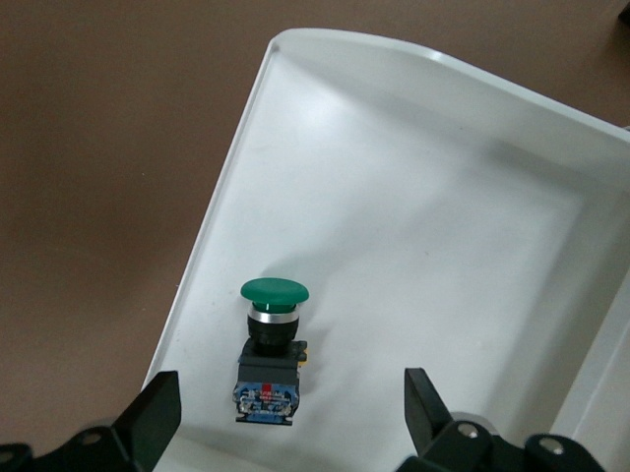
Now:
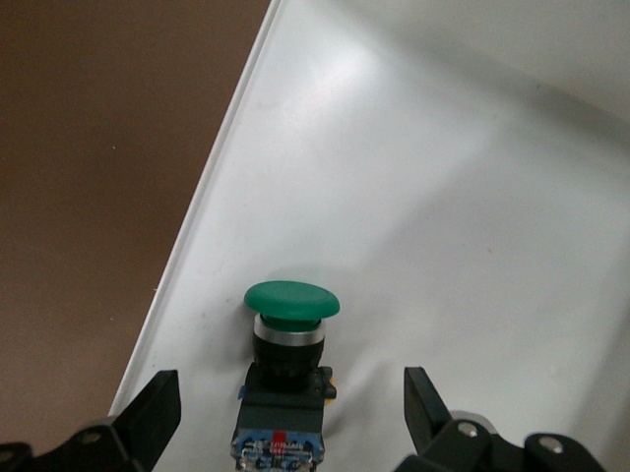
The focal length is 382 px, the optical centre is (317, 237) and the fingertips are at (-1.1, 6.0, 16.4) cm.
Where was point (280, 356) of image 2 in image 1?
[266, 331]
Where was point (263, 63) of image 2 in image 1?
[254, 117]
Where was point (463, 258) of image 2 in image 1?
[406, 259]
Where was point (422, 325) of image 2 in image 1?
[373, 309]
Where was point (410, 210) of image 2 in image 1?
[366, 225]
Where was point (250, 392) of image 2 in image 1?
[246, 357]
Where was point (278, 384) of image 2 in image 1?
[265, 350]
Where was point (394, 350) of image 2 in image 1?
[352, 327]
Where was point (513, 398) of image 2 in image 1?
[446, 365]
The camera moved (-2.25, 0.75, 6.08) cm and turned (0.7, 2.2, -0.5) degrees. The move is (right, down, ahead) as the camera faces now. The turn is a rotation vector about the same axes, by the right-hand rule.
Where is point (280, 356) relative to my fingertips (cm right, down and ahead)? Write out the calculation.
Match in image 1: (266, 331)
Lens distortion: small
With the camera's turn undone = (266, 331) rotated by (-0.7, -2.2, 0.5) degrees = (250, 336)
Parallax in x = 250 - 280 = -30 px
Pixels from centre = 250 - 317 = -67 px
Depth = (focal length × move right - pixels from centre × move ahead) / parallax = (382 × (-2.25) - (-67) × 6.08) / (-30) = (-859.5 - (-407.36)) / (-30) = -452.14 / (-30) = 15.1 cm
Right of the camera = (x - centre x) × depth / focal length = (280 - 317) × 15.1 / 382 = -1.5 cm
Down from the camera = (y - centre y) × depth / focal length = (356 - 237) × 15.1 / 382 = 4.7 cm
From the fingertips = (right, down, depth) - fingertips = (-1.5, 4.7, 15.1) - (-1.1, 6.0, 16.4) = (-0.4, -1.3, -1.3) cm
Between the fingers? maybe
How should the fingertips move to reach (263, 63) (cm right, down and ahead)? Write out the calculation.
Match in image 1: (254, 117)
Lens distortion: small
With the camera's turn undone = (254, 117) rotated by (-0.7, -2.2, 0.5) degrees = (240, 121)
Parallax in y = 121 - 63 = 58 px
Pixels from centre = 121 - 237 = -116 px
Depth = (focal length × move down - pixels from centre × move ahead) / parallax = (382 × 0.75 - (-116) × 6.08) / 58 = (286.5 - (-705.28)) / 58 = 991.78 / 58 = 17.1 cm
Right of the camera = (x - centre x) × depth / focal length = (263 - 317) × 17.1 / 382 = -2.4 cm
Down from the camera = (y - centre y) × depth / focal length = (63 - 237) × 17.1 / 382 = -7.8 cm
From the fingertips = (right, down, depth) - fingertips = (-2.4, -7.8, 17.1) - (-1.1, 6.0, 16.4) = (-1.3, -13.8, 0.7) cm
Between the fingers? no
